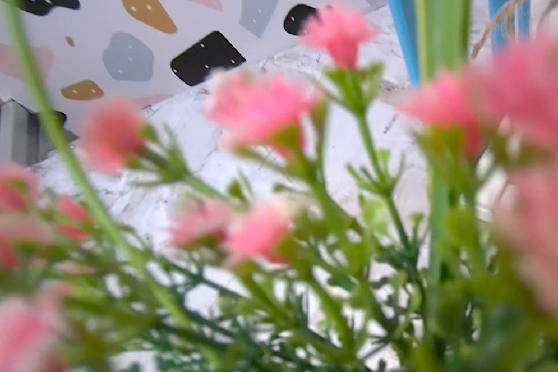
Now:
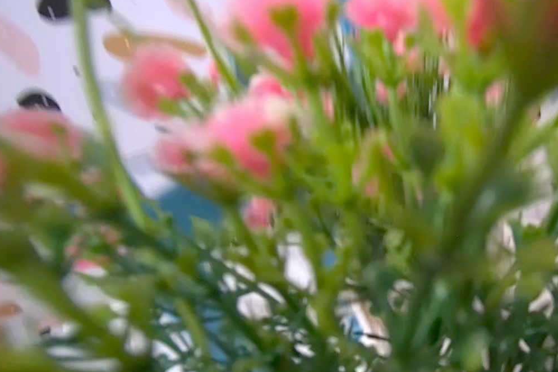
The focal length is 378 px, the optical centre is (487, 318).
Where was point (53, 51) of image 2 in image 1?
out of view
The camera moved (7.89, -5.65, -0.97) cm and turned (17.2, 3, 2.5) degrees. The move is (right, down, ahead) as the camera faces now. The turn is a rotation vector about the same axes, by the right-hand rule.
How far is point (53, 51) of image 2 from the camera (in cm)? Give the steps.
Match in image 1: out of view, so can't triangulate
Depth ≈ 28.5 cm
